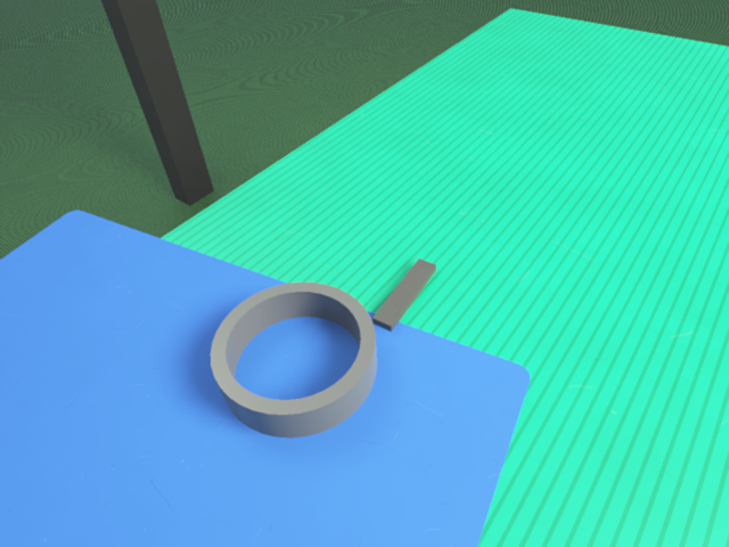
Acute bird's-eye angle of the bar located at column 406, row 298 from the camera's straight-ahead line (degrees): 34
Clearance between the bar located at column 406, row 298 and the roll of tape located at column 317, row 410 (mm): 8
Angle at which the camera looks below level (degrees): 45
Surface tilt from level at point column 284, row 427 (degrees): 90
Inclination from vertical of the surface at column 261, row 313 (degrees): 0
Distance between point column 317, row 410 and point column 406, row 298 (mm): 105
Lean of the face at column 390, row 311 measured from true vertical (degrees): 90
